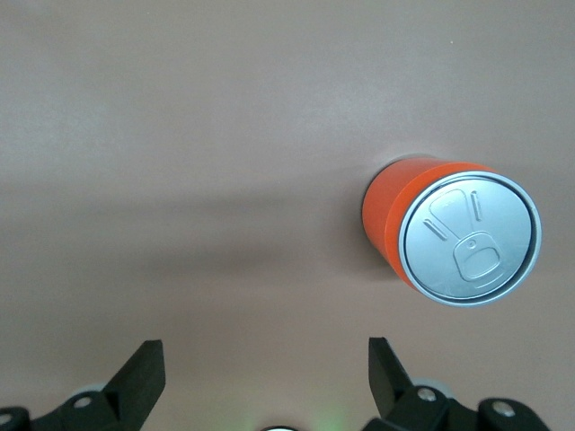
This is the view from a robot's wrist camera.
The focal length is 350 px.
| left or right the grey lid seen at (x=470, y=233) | Right |
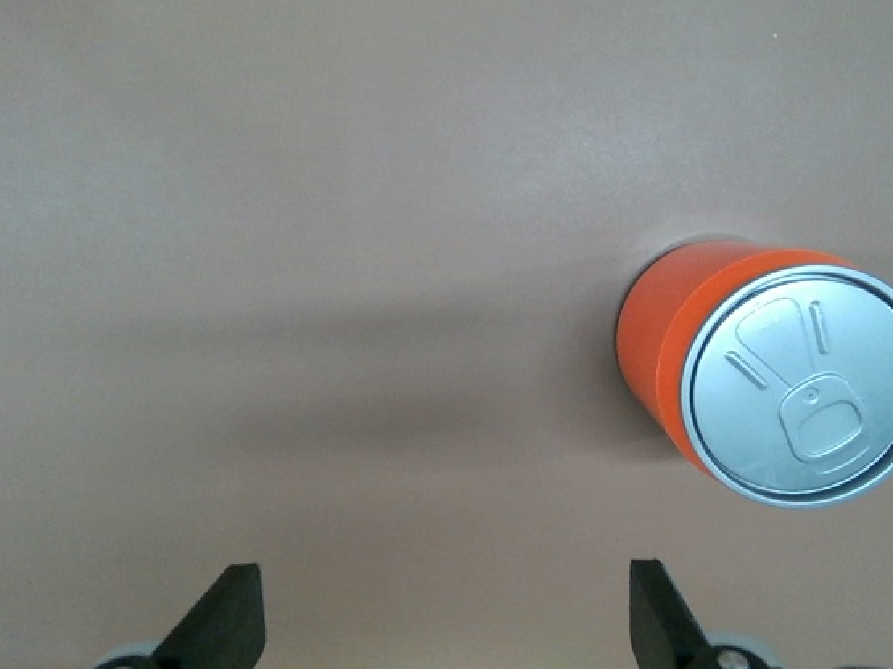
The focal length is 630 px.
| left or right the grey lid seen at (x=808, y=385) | Right |
